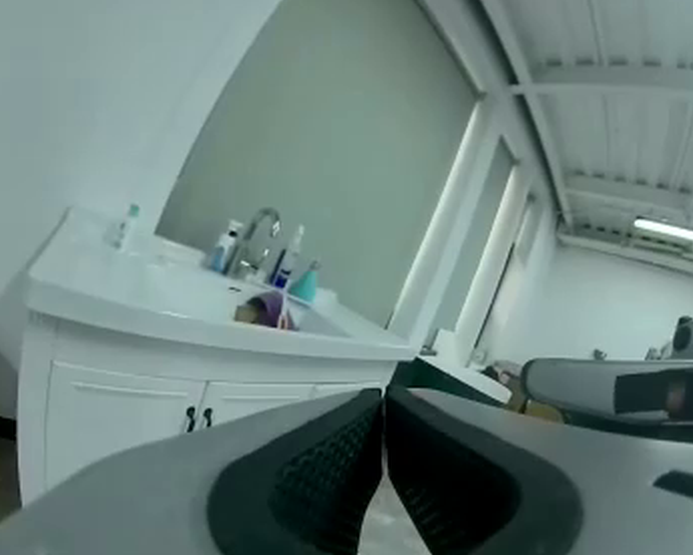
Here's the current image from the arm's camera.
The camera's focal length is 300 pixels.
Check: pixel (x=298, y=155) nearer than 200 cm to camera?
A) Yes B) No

A

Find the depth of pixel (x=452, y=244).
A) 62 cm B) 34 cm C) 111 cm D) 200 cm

D

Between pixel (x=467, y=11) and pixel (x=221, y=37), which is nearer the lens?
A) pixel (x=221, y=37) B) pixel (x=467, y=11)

A

